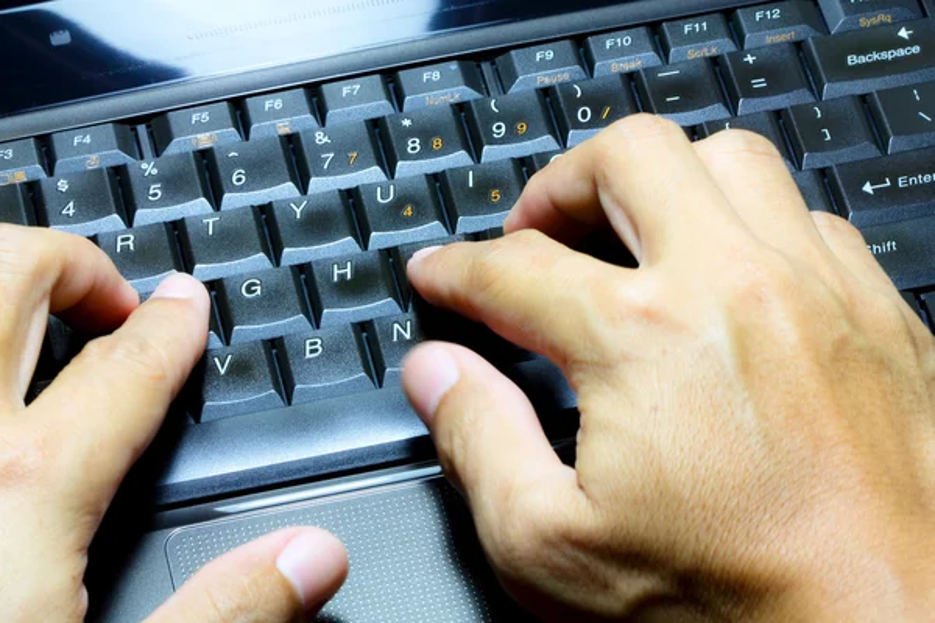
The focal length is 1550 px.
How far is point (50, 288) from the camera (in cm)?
27.1
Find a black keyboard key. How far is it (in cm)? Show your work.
Location: (765, 80)
Opposite edges: (722, 73), (807, 81)
Span in the image = sqrt((807 - 722)^2 + (81 - 73)^2) = 85 px
Actual span: about 1.7 cm
Distance from the camera = focal length * actual span / span in the image = 1550 * 1.7 / 85 = 31.0 cm
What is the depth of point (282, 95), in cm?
30.4
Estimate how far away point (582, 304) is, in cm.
25.6
